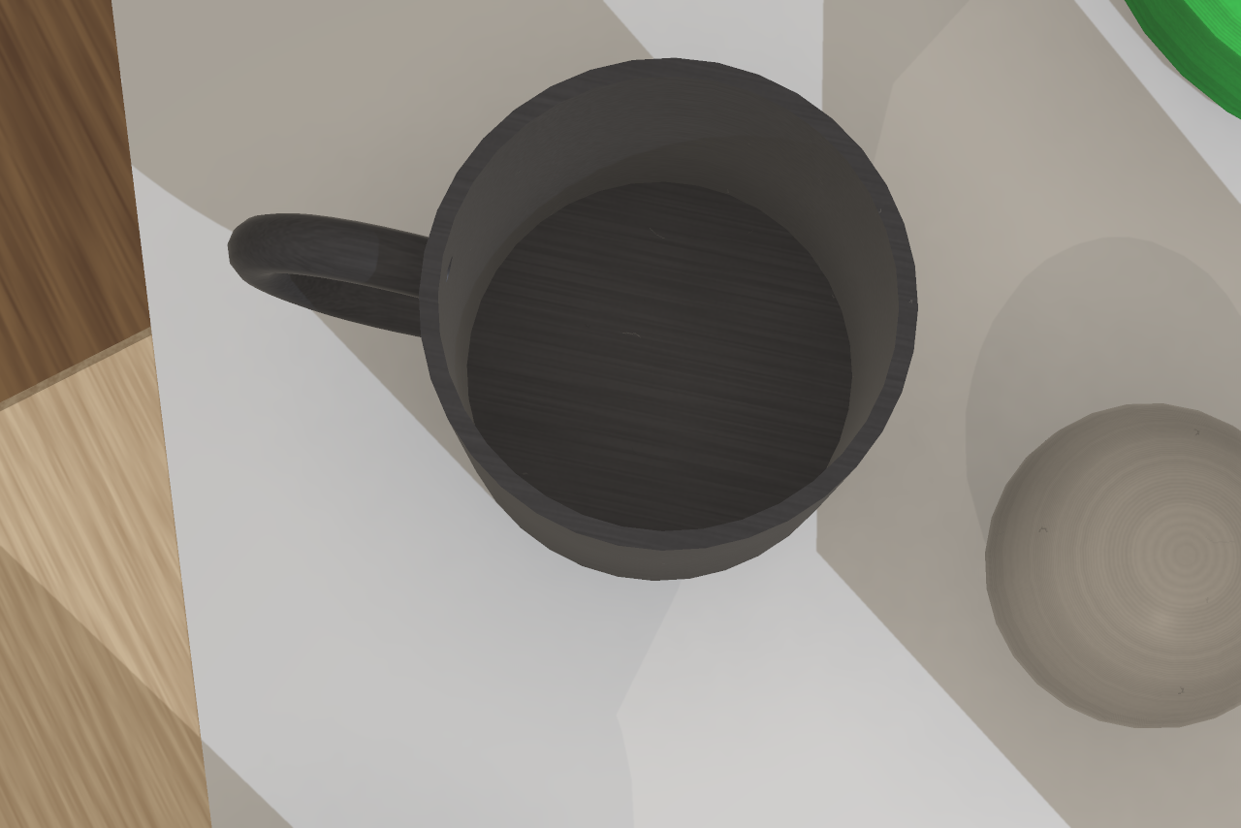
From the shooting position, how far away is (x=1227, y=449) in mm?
422

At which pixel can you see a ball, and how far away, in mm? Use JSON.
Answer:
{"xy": [1126, 565], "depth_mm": 412}

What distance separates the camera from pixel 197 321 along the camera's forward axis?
472 millimetres

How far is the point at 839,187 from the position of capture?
411 millimetres

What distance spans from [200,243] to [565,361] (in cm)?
7.3

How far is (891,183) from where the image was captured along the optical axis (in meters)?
0.48

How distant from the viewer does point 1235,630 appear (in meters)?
0.41

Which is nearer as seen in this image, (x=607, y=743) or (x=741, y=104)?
(x=741, y=104)

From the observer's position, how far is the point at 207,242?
18.67 inches

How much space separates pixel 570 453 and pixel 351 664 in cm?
5.6

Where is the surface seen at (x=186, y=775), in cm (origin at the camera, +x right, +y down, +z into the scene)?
(-8.0, 6.7, 46.2)

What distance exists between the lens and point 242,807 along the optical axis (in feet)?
1.51

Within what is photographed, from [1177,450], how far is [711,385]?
0.09 meters

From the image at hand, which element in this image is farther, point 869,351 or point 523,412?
point 523,412

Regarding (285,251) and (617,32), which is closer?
(285,251)

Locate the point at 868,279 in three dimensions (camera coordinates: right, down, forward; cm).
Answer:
(4.2, -2.3, 42.5)

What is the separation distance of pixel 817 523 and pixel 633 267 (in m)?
0.06

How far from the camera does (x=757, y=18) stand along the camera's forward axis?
0.48 m
